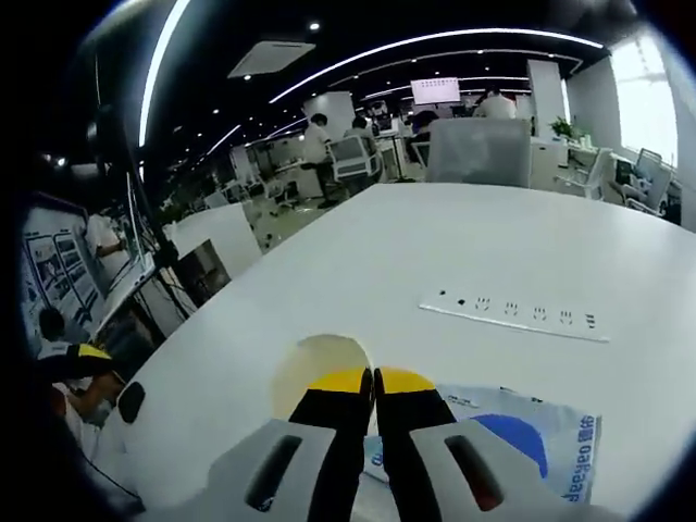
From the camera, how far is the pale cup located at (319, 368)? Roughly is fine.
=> 134 millimeters
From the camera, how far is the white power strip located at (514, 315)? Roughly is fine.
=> 257 millimeters
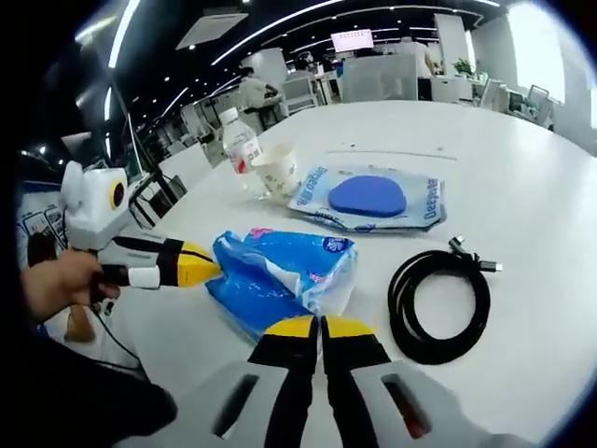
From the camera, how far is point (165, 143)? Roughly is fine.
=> 3922 millimeters
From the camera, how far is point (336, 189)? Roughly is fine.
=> 295 millimeters
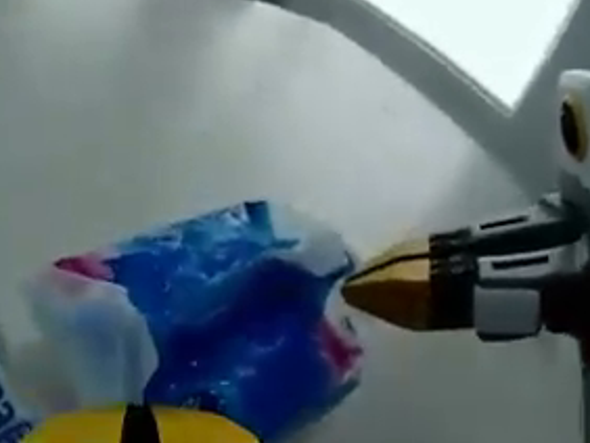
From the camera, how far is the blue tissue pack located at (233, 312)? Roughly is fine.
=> 134 millimeters
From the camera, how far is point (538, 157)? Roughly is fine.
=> 1808 millimeters
